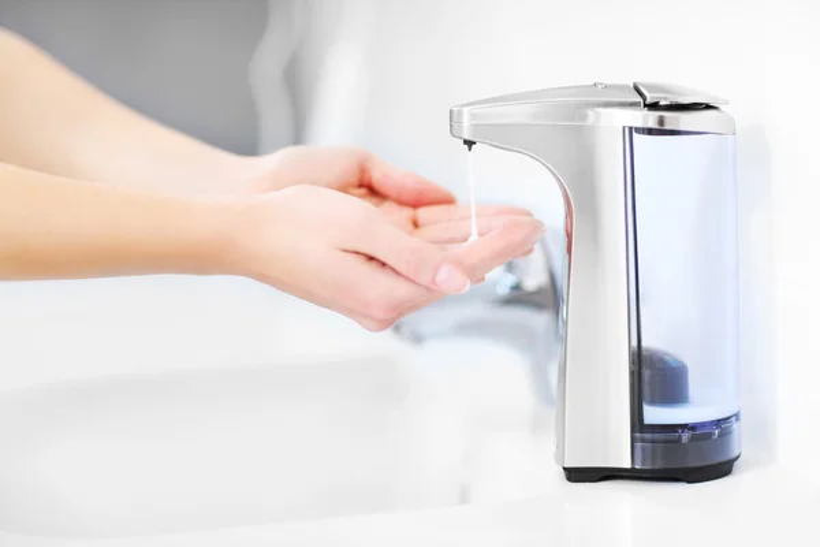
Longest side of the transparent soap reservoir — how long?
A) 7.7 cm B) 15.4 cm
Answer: B
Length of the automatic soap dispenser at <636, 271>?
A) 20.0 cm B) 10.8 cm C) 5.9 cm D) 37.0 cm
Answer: A
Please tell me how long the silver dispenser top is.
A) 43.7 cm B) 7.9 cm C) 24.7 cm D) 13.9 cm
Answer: D
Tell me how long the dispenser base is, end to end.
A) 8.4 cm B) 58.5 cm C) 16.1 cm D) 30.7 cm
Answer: A
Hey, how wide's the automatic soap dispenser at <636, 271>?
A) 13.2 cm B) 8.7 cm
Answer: B
